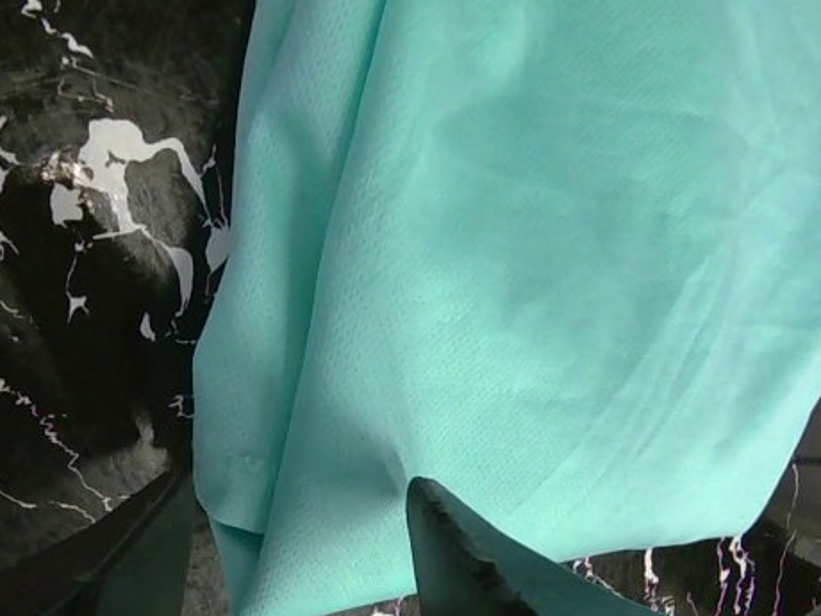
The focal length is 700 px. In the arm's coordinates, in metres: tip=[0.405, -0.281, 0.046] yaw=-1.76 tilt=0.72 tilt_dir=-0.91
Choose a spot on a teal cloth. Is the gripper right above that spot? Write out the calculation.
Teal cloth: at (550, 274)
Spot straight below the gripper: (300, 496)
Offset right in the picture: about 0.065 m
Offset up in the picture: about 0.043 m
Picture right, in the arm's axes = (cos(yaw), sin(yaw)) = (cos(-1.76), sin(-1.76)) = (-0.188, -0.982)
Picture up, in the arm's axes = (-sin(yaw), cos(yaw)) = (0.982, -0.188)
Move = offset right * picture right + offset up * picture up = 0.065 * (-0.188, -0.982) + 0.043 * (0.982, -0.188) = (0.030, -0.072) m
Target = tip + move = (0.405, -0.281) + (0.030, -0.072) = (0.435, -0.353) m
Length of the move = sqrt(0.030^2 + (-0.072)^2) = 0.078 m
Lined up (within 0.02 m)? 0.078 >= 0.02, so no
